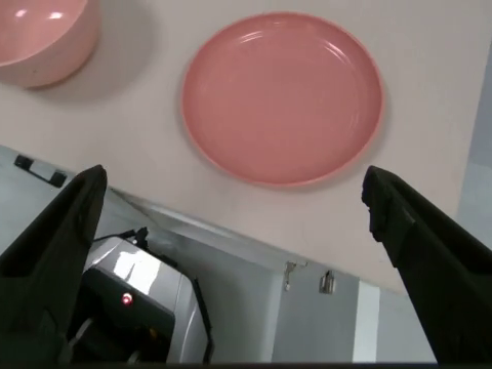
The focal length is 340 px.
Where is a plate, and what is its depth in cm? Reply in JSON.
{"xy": [283, 96], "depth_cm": 30.9}
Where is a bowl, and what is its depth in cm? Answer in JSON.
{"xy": [16, 37], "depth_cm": 35.8}
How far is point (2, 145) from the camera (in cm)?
33.4
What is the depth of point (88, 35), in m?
0.296
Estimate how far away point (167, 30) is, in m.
0.350
